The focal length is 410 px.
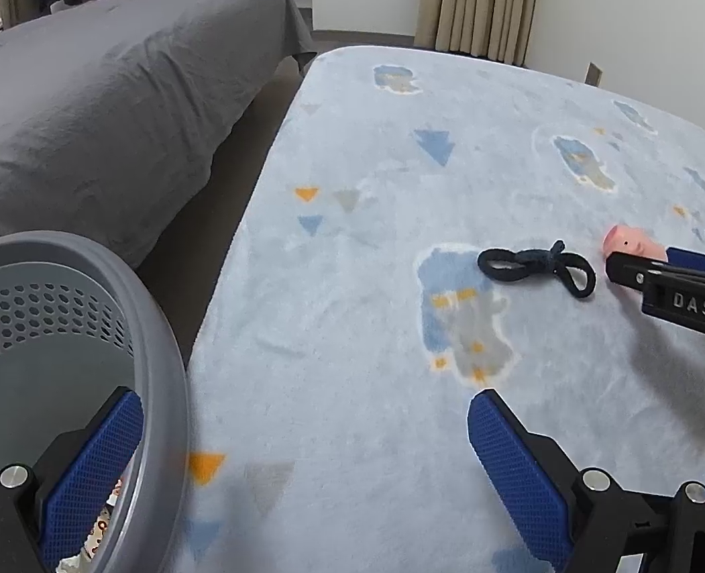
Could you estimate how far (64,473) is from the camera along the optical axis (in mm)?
63

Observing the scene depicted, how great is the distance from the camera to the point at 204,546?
0.124 metres

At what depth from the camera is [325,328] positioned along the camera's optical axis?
193mm

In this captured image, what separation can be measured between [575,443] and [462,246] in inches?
5.06

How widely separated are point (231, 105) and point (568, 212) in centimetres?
70.6

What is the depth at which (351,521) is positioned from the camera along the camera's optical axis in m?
0.137

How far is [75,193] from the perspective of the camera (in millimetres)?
383

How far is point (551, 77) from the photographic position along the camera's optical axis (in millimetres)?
474

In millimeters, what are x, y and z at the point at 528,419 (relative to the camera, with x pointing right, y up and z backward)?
(81, -59, -168)

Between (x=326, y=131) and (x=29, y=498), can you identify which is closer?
(x=29, y=498)

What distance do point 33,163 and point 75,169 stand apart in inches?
2.43

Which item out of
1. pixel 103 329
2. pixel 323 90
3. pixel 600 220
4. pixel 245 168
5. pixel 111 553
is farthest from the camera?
pixel 245 168

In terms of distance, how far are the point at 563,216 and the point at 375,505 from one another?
9.06 inches

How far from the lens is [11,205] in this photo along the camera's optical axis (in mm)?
294

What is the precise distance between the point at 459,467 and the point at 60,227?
1.444 feet

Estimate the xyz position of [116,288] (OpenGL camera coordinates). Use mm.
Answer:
(-112, -1, -173)

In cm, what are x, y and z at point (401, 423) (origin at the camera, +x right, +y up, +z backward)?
(2.1, -5.7, -16.5)

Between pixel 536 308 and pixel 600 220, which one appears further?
pixel 600 220

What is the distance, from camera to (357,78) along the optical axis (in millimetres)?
396

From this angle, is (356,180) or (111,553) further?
(356,180)

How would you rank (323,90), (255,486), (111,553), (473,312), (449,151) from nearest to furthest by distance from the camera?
1. (111,553)
2. (255,486)
3. (473,312)
4. (449,151)
5. (323,90)

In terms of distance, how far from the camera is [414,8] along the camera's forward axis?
1.645 metres

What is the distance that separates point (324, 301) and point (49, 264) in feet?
0.571
